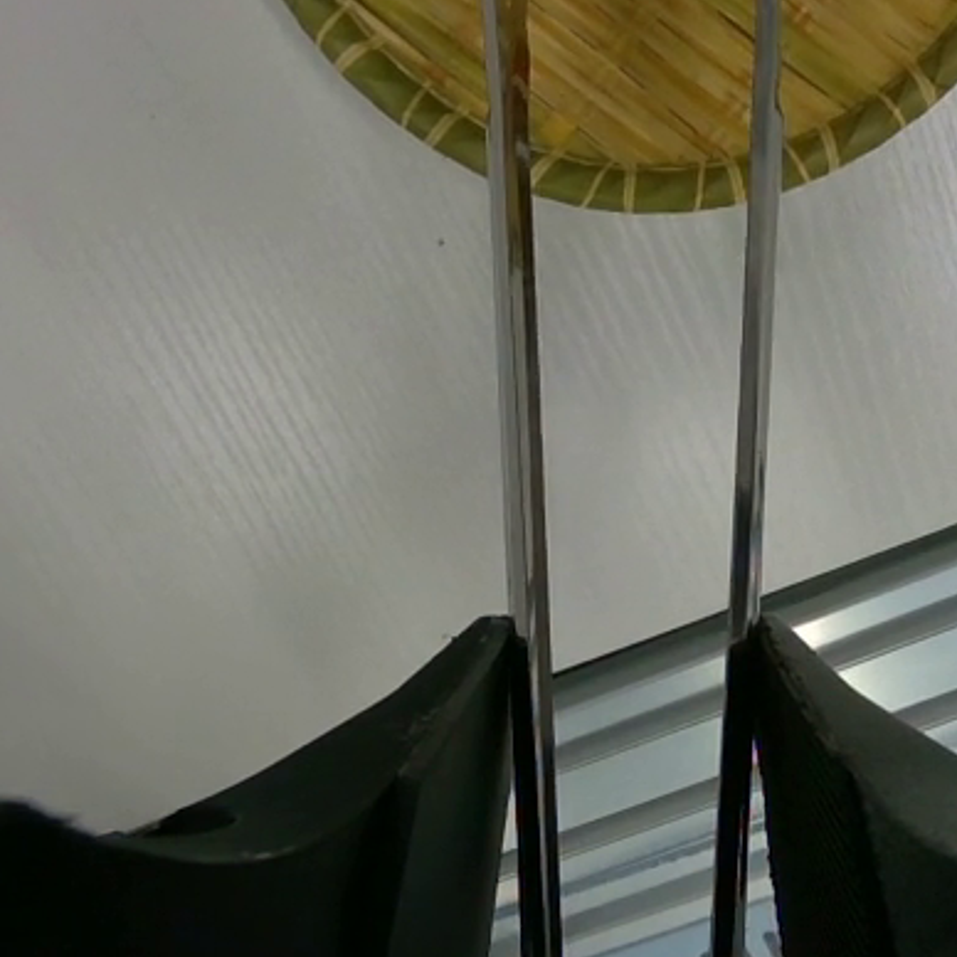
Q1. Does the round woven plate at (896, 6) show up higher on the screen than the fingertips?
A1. Yes.

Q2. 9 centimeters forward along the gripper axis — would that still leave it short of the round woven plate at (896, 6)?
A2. Yes.

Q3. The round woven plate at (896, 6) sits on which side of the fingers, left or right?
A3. The round woven plate at (896, 6)? right.

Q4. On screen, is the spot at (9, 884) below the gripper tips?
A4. Yes.

